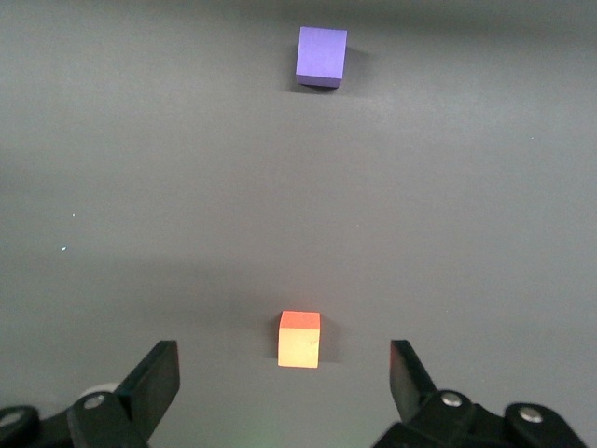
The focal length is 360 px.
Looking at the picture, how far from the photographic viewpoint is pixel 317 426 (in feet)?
2.047

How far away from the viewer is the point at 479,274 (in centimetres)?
56.7

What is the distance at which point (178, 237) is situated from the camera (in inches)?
22.66

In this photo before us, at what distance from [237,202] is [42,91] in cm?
34.0

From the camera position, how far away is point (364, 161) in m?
0.544

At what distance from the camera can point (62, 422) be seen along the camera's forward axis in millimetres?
104

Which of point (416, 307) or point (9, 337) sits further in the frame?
point (9, 337)

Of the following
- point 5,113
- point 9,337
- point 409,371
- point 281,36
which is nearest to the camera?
point 409,371

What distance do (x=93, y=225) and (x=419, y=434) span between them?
24.14 inches

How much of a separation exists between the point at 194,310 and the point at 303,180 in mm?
279

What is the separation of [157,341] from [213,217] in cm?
23.7

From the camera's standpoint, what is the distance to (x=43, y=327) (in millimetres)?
612

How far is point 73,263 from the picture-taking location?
0.590 metres

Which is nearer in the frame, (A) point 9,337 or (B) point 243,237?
(B) point 243,237

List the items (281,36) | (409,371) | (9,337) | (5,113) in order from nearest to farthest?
(409,371) < (281,36) < (5,113) < (9,337)

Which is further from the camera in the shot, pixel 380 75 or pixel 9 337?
pixel 9 337

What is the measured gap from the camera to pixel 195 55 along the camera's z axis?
1.728 feet

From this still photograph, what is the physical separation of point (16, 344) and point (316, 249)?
0.547 metres

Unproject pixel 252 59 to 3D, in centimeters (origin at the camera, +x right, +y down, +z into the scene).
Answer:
(-7.1, -24.2, 52.4)

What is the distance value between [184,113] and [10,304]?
1.457 feet

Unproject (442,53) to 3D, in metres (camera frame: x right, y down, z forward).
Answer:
(0.203, -0.246, 0.513)

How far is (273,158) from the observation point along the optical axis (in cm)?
54.8

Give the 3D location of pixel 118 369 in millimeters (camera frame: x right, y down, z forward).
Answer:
(-317, 249, 620)
